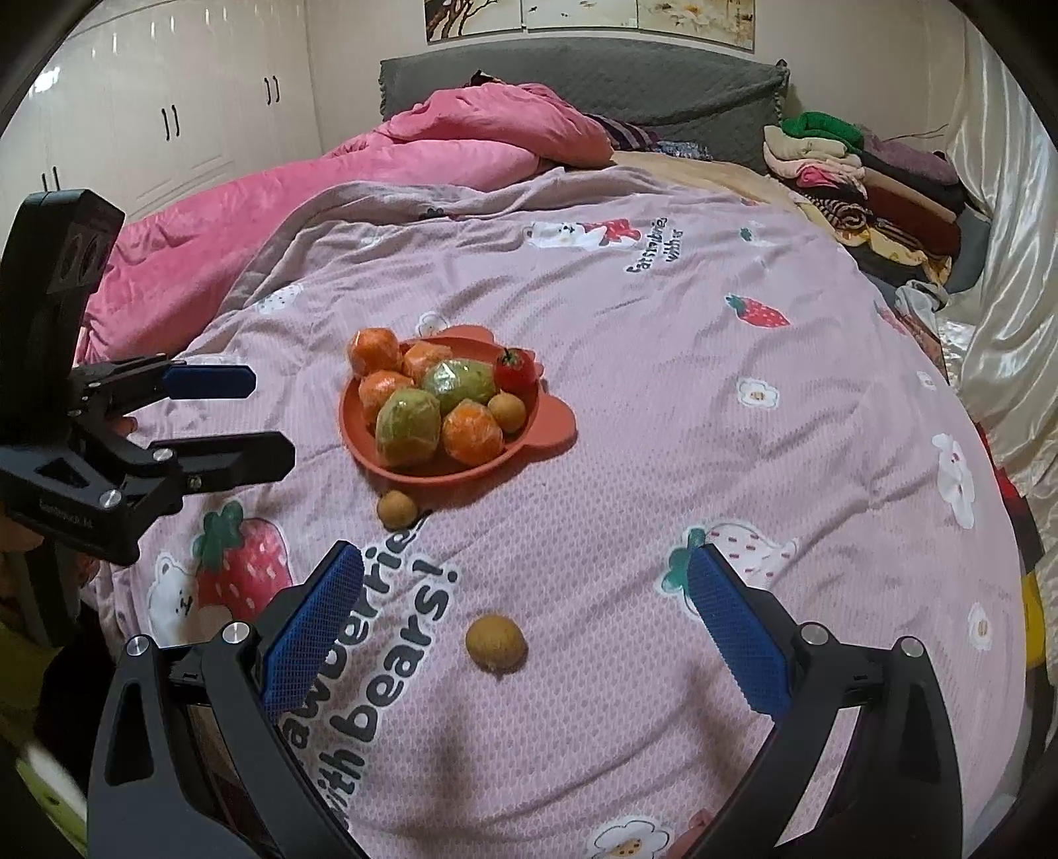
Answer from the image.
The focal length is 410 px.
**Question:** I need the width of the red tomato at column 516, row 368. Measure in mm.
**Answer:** roughly 26 mm

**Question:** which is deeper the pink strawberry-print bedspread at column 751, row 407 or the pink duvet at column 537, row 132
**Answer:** The pink duvet is more distant.

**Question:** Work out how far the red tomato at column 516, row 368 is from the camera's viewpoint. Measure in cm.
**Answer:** The camera is 24.8 cm from the red tomato at column 516, row 368.

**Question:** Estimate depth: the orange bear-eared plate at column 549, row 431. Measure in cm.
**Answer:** Approximately 23.5 cm.

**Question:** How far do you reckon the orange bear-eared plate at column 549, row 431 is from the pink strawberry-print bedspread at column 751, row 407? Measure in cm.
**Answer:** It's about 14.5 cm.

